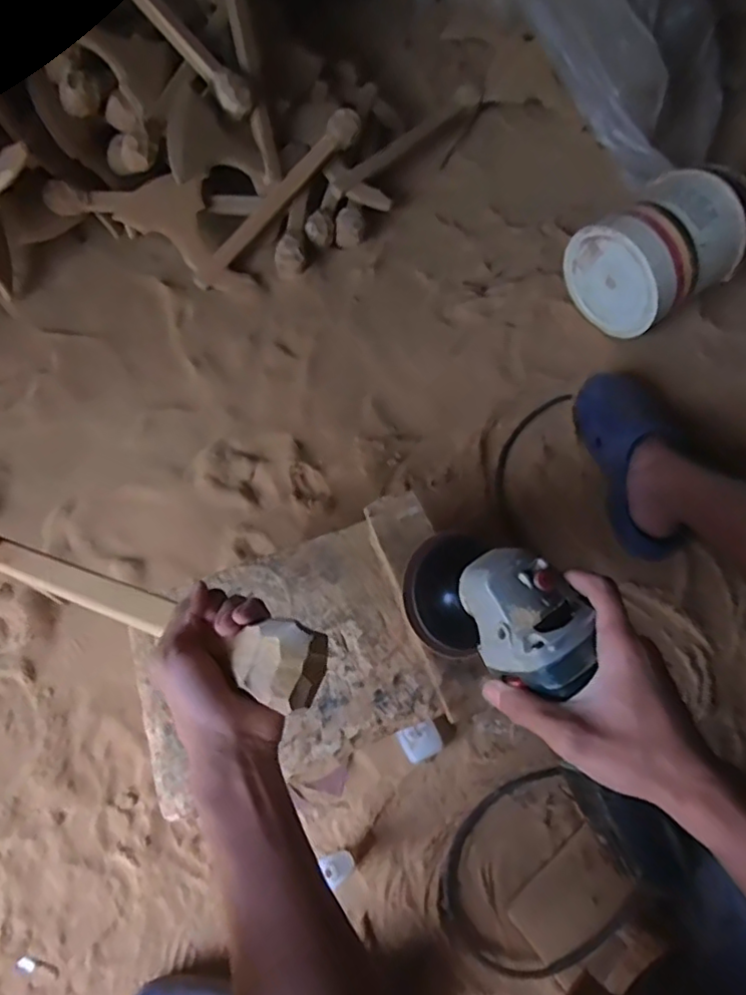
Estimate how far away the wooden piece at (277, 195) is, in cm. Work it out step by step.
Opposite edges: (356, 113), (207, 285)
Real size ≈ 37.8 cm
Apparent size = √((356 − 207)² + (285 − 113)²) = 228 px
Focal length ≈ 610 px
Distance = focal length × real size / apparent size = 610 × 37.8 / 228 = 101.1 cm
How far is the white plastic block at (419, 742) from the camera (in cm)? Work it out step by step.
Opposite edges: (402, 750), (439, 732)
Real size ≈ 4.8 cm
Apparent size = √((439 − 402)² + (750 − 732)²) = 41 px
Distance = focal length × real size / apparent size = 610 × 4.8 / 41 = 71.4 cm
